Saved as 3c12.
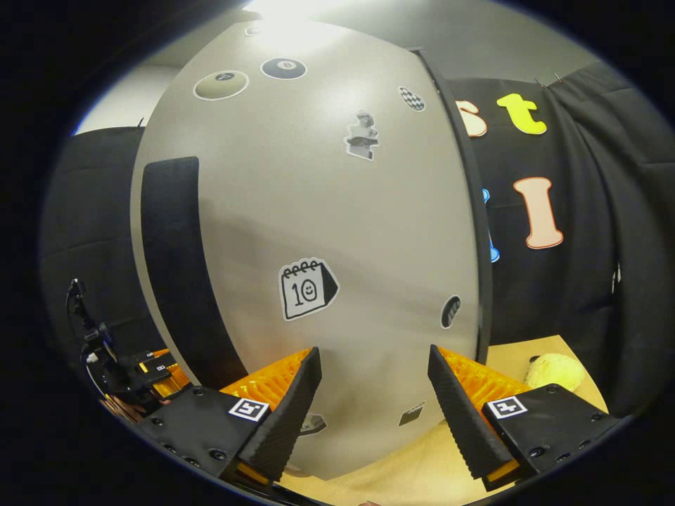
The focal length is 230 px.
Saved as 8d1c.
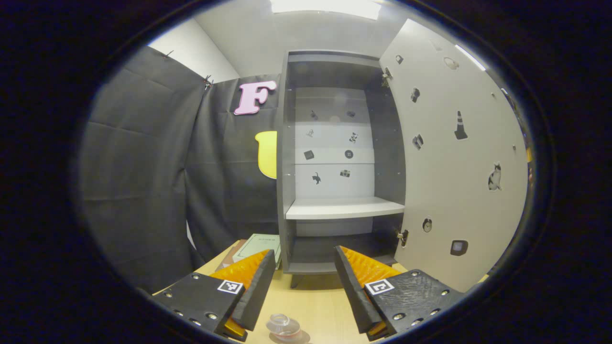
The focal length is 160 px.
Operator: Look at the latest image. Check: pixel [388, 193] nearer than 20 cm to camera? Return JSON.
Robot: {"result": false}
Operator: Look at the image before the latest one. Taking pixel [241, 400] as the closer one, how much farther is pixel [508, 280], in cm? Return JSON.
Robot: {"result_cm": 54.5}
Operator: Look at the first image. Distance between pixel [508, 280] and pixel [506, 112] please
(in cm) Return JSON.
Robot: {"result_cm": 81.3}
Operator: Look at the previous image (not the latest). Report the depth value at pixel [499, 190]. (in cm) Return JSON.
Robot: {"result_cm": 61.1}
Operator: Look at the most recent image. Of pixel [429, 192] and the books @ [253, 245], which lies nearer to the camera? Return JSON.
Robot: {"result": "pixel [429, 192]"}
